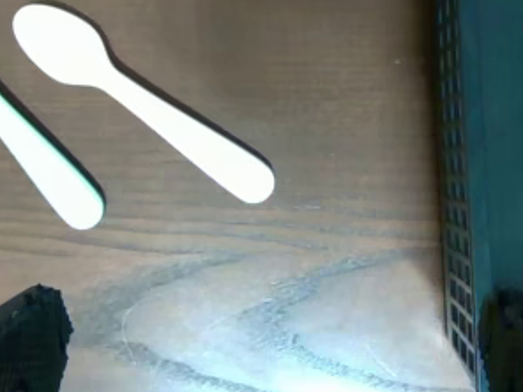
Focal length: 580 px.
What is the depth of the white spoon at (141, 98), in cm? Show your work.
True size ≈ 16.5 cm
Edges: (16, 14), (273, 186)
Size in pixels = √((273 − 16)² + (186 − 14)²) = 309 px
Distance = focal length × true size / size in pixels = 580 × 16.5 / 309 = 31.0 cm
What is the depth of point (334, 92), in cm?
30.6
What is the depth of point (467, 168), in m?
0.225
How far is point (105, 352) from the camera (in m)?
0.296
